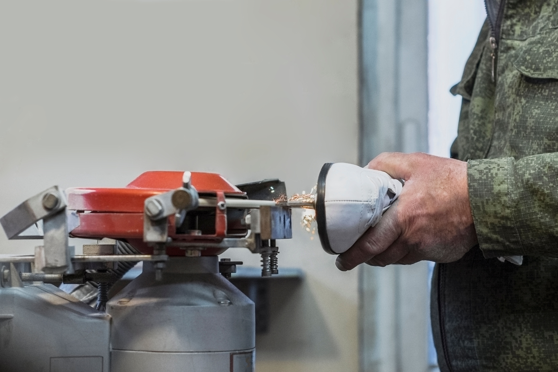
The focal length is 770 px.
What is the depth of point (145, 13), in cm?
137.5
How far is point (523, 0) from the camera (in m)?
1.25
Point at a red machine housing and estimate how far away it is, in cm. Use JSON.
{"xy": [131, 202], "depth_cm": 94.7}
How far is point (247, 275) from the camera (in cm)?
140.5
